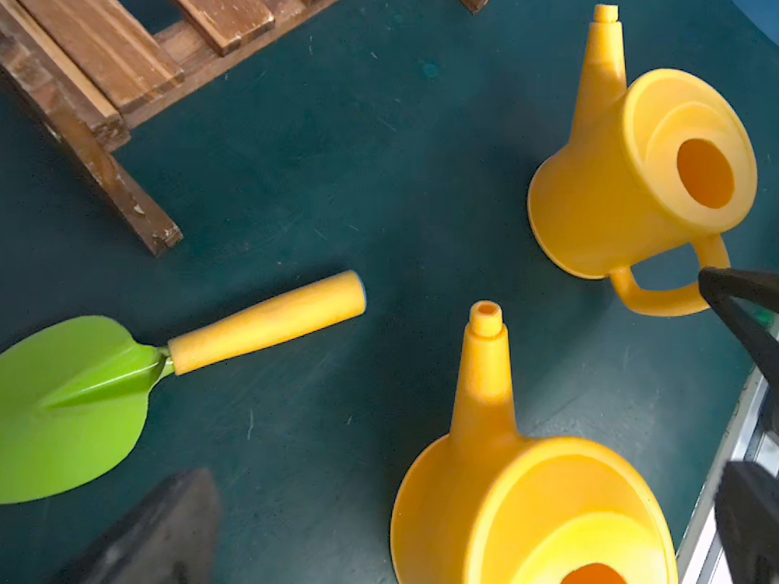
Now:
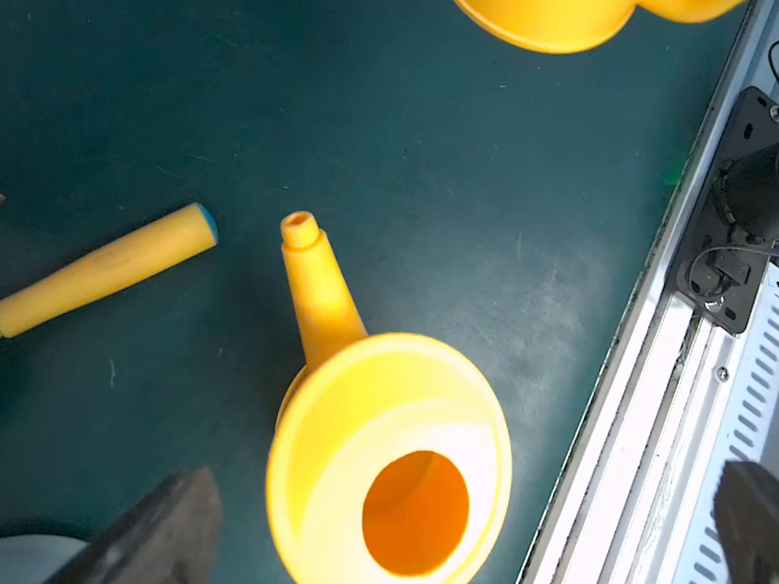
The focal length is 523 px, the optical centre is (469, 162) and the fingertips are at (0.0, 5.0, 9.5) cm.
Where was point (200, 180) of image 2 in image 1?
[349, 248]
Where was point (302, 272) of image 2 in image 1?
[479, 360]
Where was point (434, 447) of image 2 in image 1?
[610, 562]
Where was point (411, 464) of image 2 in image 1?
[588, 575]
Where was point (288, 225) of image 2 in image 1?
[477, 312]
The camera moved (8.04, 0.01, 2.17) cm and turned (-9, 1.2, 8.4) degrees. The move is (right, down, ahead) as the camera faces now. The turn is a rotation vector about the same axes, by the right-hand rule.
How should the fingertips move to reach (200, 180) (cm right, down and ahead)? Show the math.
Match in image 1: (349, 248)
Lens distortion: small
With the camera's turn undone = (349, 248) rotated by (9, -1.2, -8.4) degrees = (347, 183)
Disparity in x = 347 - 200 = 147 px
Pixels from centre = 347 - 469 = -122 px
Depth = (focal length * move right - pixels from centre * move ahead) / disparity = (523 * 8.04 - (-122) * 2.17) / 147 = (4204.92 - (-264.74)) / 147 = 4469.66 / 147 = 30.4 cm
Right of the camera = (x - centre x) * depth / focal length = (200 - 469) * 30.4 / 523 = -15.6 cm
Down from the camera = (y - centre y) * depth / focal length = (180 - 162) * 30.4 / 523 = 1.0 cm
From the fingertips = (right, down, depth) - fingertips = (-15.6, 1.0, 30.4) - (0.0, 5.0, 9.5) = (-15.6, -4.0, 20.9) cm
Between the fingers? no
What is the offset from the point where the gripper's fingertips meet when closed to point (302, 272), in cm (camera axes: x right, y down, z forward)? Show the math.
Match in image 1: (479, 360)
Lens distortion: small
With the camera's turn undone = (479, 360) rotated by (9, -1.2, -8.4) degrees = (490, 268)
Disparity in x = 490 - 302 = 188 px
Pixels from centre = 490 - 469 = 21 px
Depth = (focal length * move right - pixels from centre * move ahead) / disparity = (523 * 8.04 - 21 * 2.17) / 188 = (4204.92 - 45.57) / 188 = 4159.35 / 188 = 22.1 cm
Right of the camera ≈ -7.0 cm
Down from the camera ≈ 4.3 cm
From the fingertips = (right, down, depth) - fingertips = (-7.0, 4.3, 22.1) - (0.0, 5.0, 9.5) = (-7.0, -0.7, 12.6) cm
Between the fingers? no
